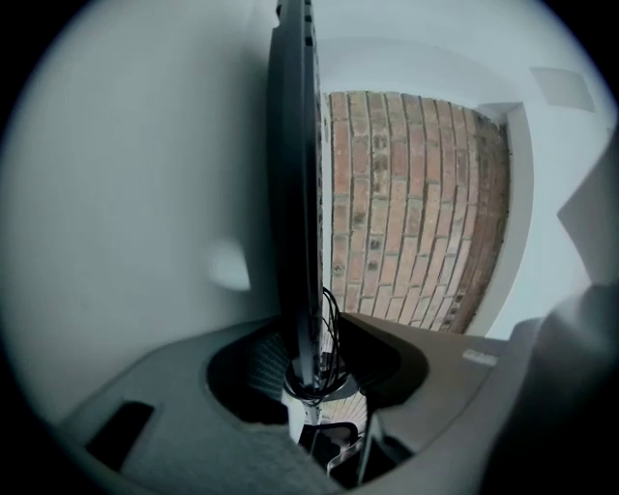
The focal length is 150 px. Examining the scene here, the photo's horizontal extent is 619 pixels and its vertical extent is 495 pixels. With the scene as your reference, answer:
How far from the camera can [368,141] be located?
15.52 inches

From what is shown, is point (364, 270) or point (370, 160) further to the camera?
point (364, 270)

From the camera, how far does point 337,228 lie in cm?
50.9

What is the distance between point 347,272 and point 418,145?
51.9 cm

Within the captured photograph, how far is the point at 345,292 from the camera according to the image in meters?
0.58

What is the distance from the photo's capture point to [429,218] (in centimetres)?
42.4

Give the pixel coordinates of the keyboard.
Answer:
(298, 192)

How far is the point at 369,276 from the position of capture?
1.759ft

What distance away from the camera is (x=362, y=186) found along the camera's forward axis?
17.56 inches

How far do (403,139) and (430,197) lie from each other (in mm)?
214

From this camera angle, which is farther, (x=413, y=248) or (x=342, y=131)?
(x=413, y=248)

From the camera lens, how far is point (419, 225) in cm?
44.0

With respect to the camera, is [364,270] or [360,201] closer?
[360,201]

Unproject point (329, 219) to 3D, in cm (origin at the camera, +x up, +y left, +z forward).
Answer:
(8.6, -5.7, 47.0)

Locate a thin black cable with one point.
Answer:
(334, 330)

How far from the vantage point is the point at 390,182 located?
0.42 m

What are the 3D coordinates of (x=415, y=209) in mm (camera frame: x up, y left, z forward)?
(126, -351, 428)

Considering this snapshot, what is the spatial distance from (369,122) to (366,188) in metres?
0.23

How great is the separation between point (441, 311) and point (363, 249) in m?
0.51
